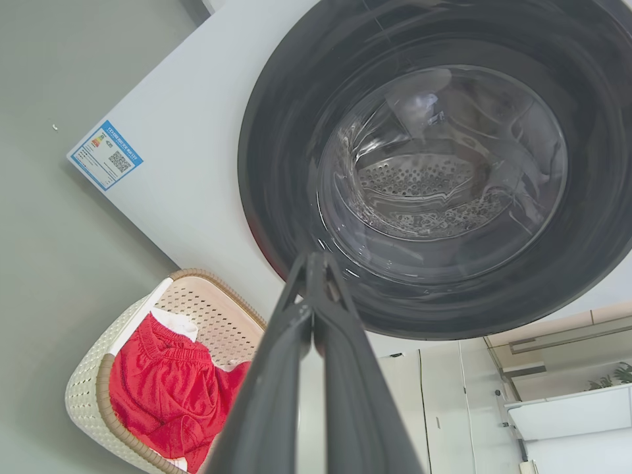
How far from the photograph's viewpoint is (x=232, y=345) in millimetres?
544

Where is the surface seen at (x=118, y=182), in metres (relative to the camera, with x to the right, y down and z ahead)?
(-0.312, -0.086, 0.501)

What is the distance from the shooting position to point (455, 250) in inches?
19.47

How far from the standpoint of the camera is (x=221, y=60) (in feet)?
1.25

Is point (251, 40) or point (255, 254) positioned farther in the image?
point (255, 254)

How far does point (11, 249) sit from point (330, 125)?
17.69 inches

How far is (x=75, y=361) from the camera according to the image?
419mm

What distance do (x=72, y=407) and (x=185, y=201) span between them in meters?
0.31

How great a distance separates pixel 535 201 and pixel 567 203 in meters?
0.03

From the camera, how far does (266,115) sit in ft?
1.25

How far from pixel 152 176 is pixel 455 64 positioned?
42.7 cm

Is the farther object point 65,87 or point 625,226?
point 65,87

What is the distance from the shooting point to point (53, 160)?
49.6 centimetres

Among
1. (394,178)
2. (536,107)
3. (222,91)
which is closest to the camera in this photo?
(536,107)

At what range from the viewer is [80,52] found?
0.61m

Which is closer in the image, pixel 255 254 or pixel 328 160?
pixel 328 160

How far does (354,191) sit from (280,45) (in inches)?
8.11

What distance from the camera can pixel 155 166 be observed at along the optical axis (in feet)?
1.55

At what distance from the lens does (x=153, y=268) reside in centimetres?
58.3

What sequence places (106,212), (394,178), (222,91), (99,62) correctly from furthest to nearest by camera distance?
1. (99,62)
2. (106,212)
3. (394,178)
4. (222,91)

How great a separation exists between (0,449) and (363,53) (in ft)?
1.93

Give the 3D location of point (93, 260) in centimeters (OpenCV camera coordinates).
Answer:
(-35.6, 3.8, 49.8)

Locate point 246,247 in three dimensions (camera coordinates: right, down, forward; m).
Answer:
(-0.113, 0.019, 0.518)
